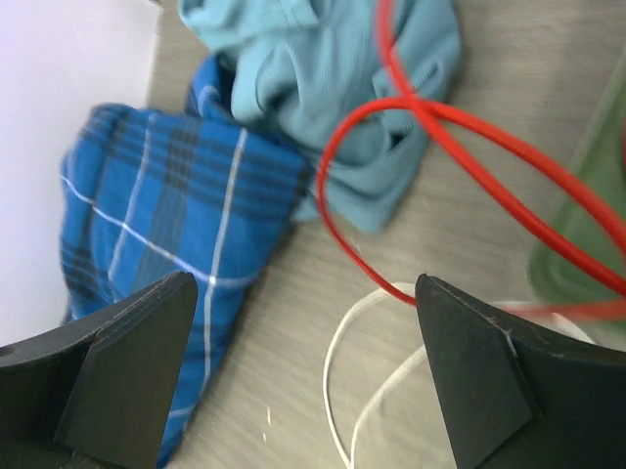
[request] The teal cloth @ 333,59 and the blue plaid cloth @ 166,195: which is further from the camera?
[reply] The blue plaid cloth, I'd say.
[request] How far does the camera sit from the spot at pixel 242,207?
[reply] The depth is 22.5cm.
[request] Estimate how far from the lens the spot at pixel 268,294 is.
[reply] Around 28.9cm.
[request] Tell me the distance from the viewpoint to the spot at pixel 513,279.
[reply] 19.5cm or so.
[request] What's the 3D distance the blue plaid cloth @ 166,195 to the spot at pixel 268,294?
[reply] Roughly 10.1cm in a straight line.
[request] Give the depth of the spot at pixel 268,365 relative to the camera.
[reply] Depth: 28.6cm.
